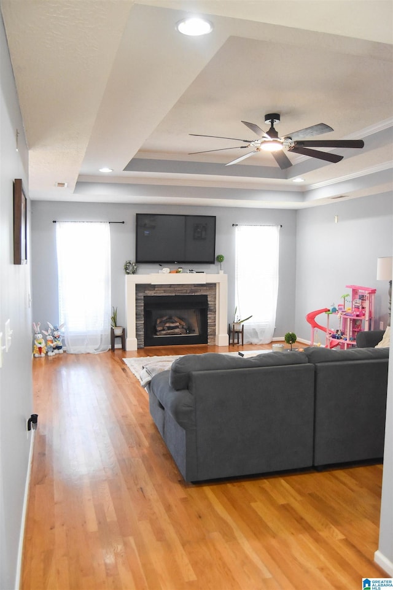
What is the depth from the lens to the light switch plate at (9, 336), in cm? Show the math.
Edge pixels: (8, 319), (8, 350)
True size across the line of sight: about 13.5 cm
Apparent size = 350 - 319 = 31 px
Focal length: about 470 px
Distance = focal length * true size / apparent size = 470 * 13.5 / 31 = 204.7 cm
